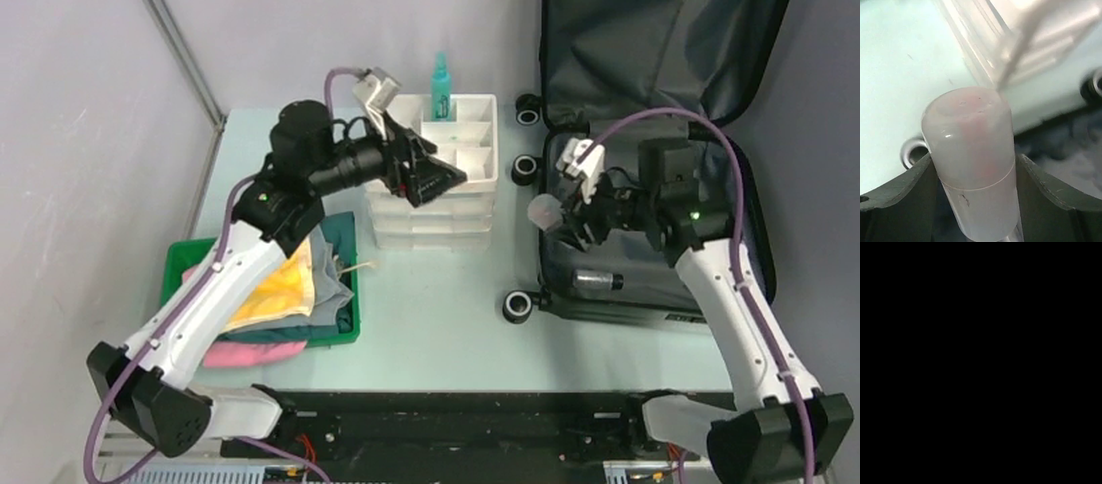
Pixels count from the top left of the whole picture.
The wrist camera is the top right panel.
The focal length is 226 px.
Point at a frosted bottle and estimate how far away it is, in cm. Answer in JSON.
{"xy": [971, 166], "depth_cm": 11.8}
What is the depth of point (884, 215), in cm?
6.4
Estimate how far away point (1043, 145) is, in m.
0.35
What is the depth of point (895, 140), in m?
0.38
